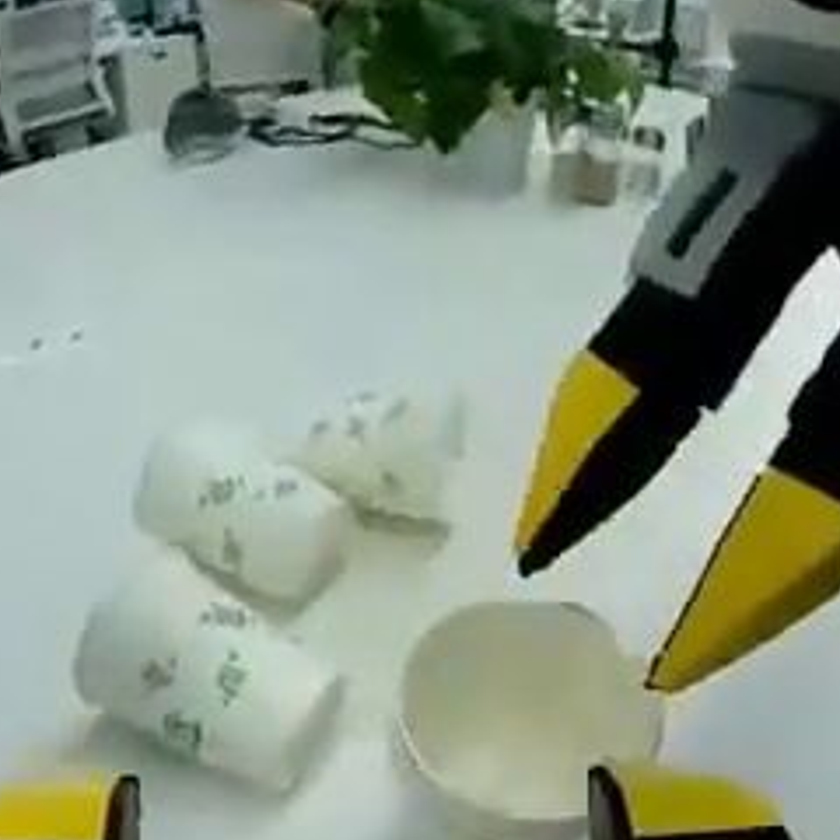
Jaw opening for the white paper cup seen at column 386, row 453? approximately 0.079m
